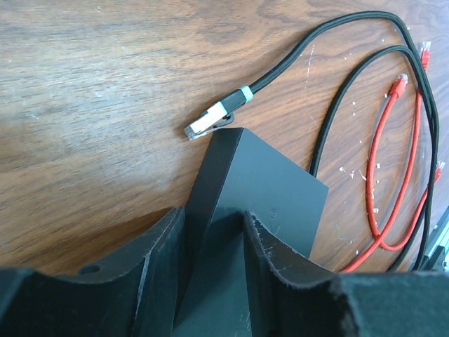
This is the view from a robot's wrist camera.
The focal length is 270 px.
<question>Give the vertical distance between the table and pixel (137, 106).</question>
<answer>Its height is 0.0 centimetres.</answer>
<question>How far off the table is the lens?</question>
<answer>The camera is at 13.2 centimetres.</answer>
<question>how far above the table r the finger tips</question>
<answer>The drop is 1.6 centimetres.</answer>
